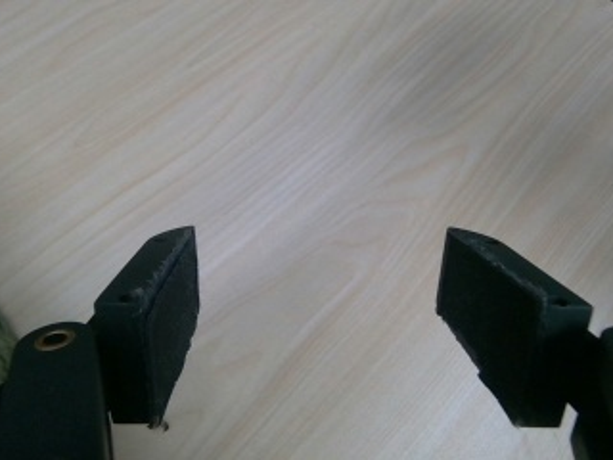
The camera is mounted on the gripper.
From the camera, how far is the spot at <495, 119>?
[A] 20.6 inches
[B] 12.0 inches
[B]

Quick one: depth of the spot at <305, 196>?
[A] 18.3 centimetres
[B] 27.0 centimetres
[B]

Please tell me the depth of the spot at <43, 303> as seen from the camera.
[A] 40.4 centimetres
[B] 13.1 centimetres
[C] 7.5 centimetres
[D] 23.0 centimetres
[D]

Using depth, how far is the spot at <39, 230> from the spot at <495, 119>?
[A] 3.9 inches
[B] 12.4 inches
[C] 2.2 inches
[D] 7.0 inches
[B]

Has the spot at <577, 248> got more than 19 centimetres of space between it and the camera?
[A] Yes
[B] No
[A]

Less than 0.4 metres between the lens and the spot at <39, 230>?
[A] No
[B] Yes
[B]

